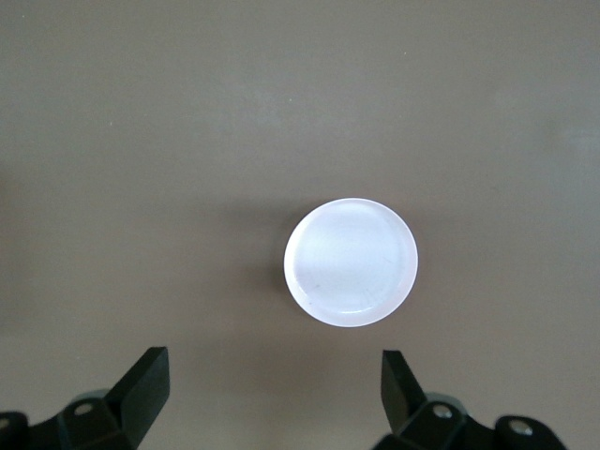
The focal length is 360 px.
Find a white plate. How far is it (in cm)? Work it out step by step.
Pixel: (351, 262)
Endpoints: (284, 262), (417, 262)
Size in pixels = 417 - 284 = 133 px
Actual size ~ 18.6 cm
Distance = focal length * actual size / size in pixels = 360 * 18.6 / 133 = 50.3 cm
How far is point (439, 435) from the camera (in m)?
0.094
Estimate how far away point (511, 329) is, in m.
0.545
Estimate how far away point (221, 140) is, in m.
0.489
